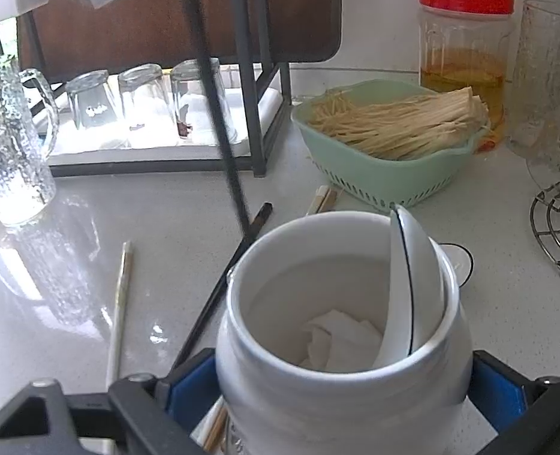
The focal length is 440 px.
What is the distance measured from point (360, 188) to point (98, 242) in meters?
0.222

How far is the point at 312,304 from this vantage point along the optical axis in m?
0.142

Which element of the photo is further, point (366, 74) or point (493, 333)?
point (366, 74)

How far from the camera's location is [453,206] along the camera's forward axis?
1.130 feet

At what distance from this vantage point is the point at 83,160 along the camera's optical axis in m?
0.444

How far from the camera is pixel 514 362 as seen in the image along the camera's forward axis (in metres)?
0.224

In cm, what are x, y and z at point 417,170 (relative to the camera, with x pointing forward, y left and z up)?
(29.3, -9.4, 4.0)

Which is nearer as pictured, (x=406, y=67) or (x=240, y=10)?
(x=240, y=10)

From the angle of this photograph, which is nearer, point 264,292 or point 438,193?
point 264,292

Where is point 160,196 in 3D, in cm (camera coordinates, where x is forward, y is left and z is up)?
(39.9, 11.1, 2.9)

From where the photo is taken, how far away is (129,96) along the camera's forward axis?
436mm

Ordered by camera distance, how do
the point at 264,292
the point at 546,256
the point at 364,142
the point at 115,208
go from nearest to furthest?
the point at 264,292, the point at 546,256, the point at 364,142, the point at 115,208

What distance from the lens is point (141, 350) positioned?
265 millimetres

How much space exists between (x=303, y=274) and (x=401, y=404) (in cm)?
5.6

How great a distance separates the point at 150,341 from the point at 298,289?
0.168 metres

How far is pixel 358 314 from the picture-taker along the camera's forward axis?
5.59 inches

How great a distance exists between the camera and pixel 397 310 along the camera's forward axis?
4.31 inches

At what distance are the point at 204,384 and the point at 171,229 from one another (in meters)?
0.258

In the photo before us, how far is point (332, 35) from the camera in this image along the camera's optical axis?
0.394 metres

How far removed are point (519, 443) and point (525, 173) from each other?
37.8 cm

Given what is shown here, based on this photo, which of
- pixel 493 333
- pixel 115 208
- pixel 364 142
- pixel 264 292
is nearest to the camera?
pixel 264 292

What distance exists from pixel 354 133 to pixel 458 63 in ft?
0.429

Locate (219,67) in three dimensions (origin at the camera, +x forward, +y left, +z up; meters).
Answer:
(0.434, 0.066, 0.164)
